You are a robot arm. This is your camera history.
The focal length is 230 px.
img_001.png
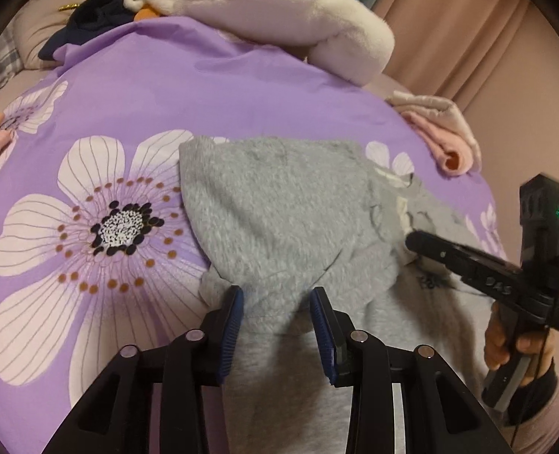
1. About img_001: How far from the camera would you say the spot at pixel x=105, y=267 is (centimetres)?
In camera coordinates, the spot at pixel x=105, y=267 has a depth of 10.8 cm.
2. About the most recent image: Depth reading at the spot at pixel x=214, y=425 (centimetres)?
The scene depth at the spot at pixel x=214, y=425 is 8.2 cm.
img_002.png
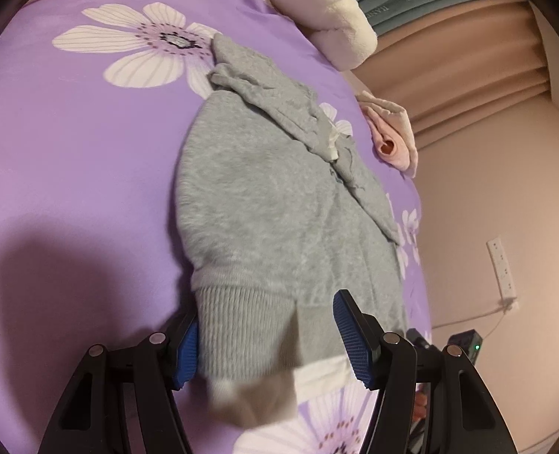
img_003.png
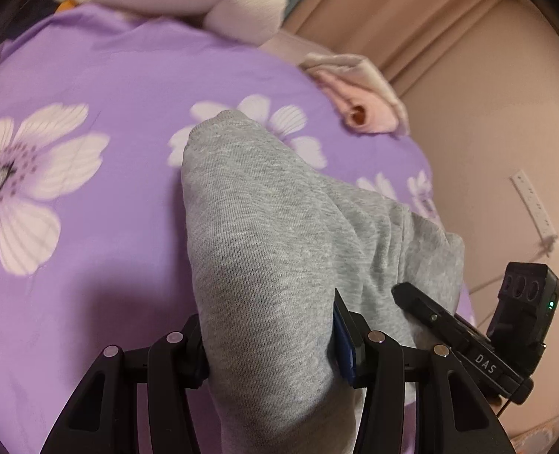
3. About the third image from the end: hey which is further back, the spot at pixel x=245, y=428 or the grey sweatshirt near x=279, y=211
Ranking the spot at pixel x=245, y=428 and the grey sweatshirt near x=279, y=211 by depth, the farther comes out as the grey sweatshirt near x=279, y=211.
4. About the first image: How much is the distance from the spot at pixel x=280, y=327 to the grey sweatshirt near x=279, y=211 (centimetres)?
A string stretched from the spot at pixel x=280, y=327 to the grey sweatshirt near x=279, y=211 would measure 7.9 cm.
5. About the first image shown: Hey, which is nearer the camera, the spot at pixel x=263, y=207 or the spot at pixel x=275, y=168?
Between the spot at pixel x=263, y=207 and the spot at pixel x=275, y=168, the lens is nearest to the spot at pixel x=263, y=207.
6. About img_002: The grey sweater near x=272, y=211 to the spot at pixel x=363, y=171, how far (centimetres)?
distance from the grey sweater near x=272, y=211 to the spot at pixel x=363, y=171 is roughly 36.0 cm
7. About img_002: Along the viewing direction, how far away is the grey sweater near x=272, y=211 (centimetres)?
From the lens, the grey sweater near x=272, y=211 is about 16.3 cm away.
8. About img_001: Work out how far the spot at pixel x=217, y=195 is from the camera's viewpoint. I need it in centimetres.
The distance from the camera to the spot at pixel x=217, y=195 comes out to 15.0 cm.
